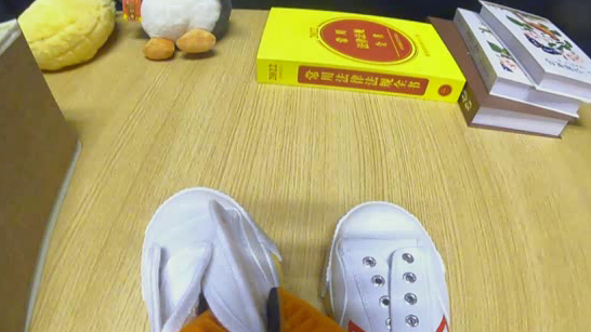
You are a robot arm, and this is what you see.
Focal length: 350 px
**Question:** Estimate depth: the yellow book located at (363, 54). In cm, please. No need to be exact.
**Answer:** 42 cm

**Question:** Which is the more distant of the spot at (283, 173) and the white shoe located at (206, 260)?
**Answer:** The spot at (283, 173)

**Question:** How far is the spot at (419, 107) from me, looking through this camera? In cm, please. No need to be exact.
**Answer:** 42 cm

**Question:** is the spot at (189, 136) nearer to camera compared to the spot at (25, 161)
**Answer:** Nope

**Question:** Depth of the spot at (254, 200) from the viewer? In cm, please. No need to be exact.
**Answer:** 32 cm

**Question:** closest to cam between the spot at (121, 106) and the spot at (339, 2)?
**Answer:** The spot at (121, 106)

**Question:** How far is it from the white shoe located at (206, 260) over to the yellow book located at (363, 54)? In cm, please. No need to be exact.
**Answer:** 37 cm

